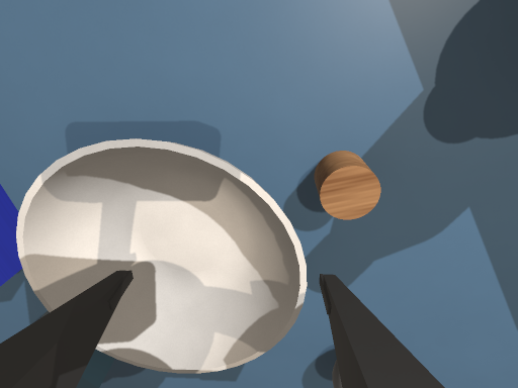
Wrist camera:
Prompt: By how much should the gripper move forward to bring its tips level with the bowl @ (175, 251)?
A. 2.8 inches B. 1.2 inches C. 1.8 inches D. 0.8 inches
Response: B. 1.2 inches

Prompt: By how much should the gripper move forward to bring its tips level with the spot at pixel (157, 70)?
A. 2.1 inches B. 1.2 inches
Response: B. 1.2 inches

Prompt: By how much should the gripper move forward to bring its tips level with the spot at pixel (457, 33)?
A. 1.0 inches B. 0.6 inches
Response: A. 1.0 inches

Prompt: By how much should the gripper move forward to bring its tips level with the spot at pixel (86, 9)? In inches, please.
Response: 1.2 inches

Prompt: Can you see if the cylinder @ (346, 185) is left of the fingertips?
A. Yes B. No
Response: B. No

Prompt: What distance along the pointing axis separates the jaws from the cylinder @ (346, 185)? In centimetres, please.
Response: 0.7 centimetres

